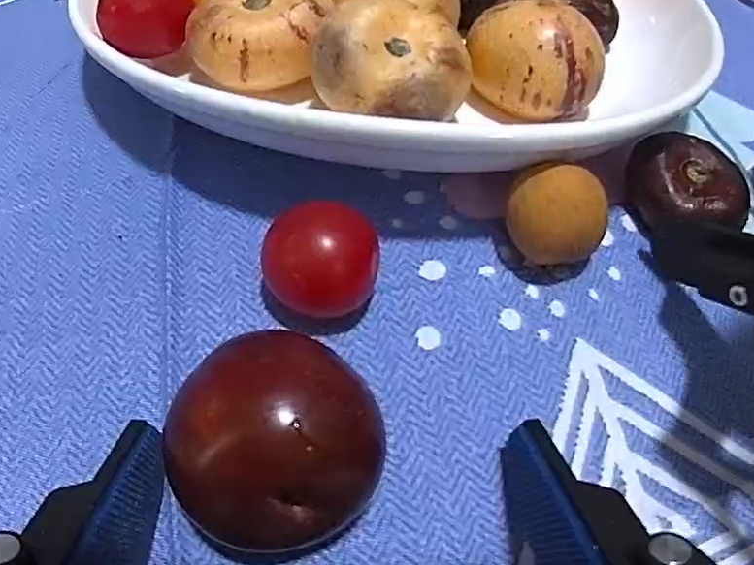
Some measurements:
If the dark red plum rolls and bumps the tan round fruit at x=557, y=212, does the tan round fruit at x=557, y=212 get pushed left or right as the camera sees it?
right
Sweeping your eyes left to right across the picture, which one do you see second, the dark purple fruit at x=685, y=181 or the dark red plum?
the dark purple fruit
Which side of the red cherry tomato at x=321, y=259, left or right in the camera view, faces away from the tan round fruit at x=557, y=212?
left
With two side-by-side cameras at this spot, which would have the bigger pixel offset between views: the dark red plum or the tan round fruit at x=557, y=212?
the dark red plum
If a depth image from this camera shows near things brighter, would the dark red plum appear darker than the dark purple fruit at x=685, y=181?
no
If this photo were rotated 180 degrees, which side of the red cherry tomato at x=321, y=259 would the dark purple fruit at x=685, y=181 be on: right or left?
left
